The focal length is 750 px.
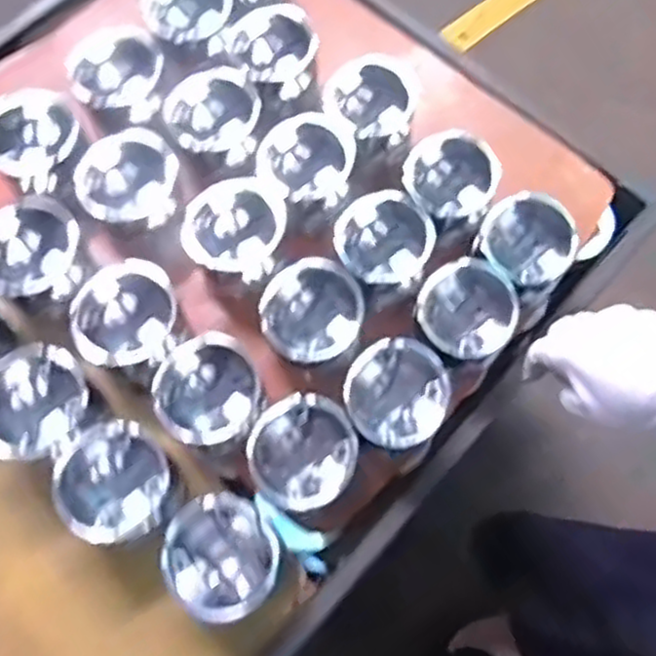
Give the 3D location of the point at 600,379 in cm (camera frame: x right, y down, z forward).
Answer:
(18.2, 3.4, 49.0)

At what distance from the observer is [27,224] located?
0.75m

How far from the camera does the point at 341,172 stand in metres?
0.76

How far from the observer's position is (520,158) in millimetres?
864

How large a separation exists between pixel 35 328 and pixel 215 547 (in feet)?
0.93

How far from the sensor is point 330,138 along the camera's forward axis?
76.2 cm

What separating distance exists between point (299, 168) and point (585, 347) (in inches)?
14.90

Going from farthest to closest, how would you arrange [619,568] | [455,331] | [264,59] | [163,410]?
[264,59] → [455,331] → [163,410] → [619,568]

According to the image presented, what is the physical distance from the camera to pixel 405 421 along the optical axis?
2.268 feet

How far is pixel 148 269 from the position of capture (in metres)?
0.71

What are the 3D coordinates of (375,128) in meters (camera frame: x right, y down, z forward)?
(0.051, -0.208, 0.770)

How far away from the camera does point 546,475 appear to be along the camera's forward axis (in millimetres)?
1433

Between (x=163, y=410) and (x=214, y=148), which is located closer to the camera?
(x=163, y=410)

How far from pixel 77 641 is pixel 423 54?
2.399 ft

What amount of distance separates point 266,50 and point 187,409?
0.41m

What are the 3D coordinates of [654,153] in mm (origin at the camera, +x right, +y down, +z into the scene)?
(738, -394, 1633)

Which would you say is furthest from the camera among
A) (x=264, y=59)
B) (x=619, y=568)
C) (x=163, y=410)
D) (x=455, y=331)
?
(x=264, y=59)

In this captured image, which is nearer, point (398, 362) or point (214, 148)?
point (398, 362)

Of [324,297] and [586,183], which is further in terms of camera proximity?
[586,183]

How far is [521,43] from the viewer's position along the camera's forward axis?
1.70 metres

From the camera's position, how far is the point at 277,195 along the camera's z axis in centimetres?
74.4

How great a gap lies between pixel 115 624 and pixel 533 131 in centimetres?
68.1

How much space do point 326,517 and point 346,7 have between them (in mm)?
615
